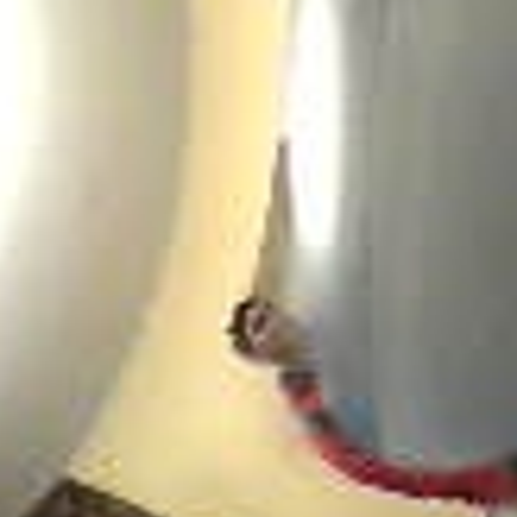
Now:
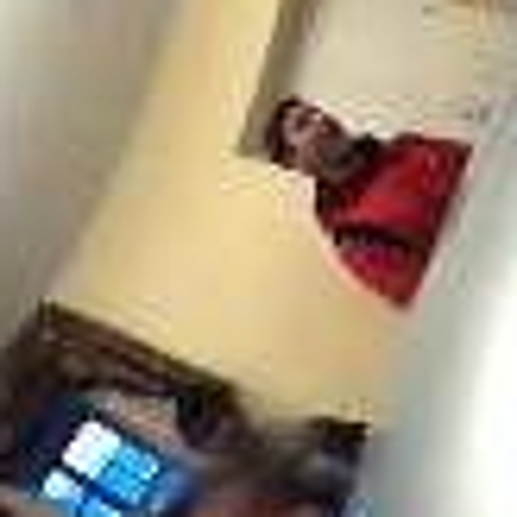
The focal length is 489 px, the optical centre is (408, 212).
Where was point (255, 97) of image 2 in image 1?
[256, 280]
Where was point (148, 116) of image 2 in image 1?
[158, 302]
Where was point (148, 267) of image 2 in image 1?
[158, 446]
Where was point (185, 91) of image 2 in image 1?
[192, 278]
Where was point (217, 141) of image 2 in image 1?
[223, 323]
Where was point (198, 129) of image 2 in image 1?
[205, 312]
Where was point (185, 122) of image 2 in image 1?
[193, 307]
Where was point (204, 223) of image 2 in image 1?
[214, 401]
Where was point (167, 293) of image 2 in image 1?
[180, 470]
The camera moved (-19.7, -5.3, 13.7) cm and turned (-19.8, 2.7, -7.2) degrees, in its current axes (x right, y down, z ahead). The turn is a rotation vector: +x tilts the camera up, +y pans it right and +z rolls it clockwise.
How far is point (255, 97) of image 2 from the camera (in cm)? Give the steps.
Same point in image 1: (256, 280)
Lens distortion: too large to triangulate
Depth ≈ 301.0 cm
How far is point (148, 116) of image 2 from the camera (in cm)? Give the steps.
Same point in image 1: (158, 302)
Lens distortion: too large to triangulate
Depth ≈ 308.6 cm
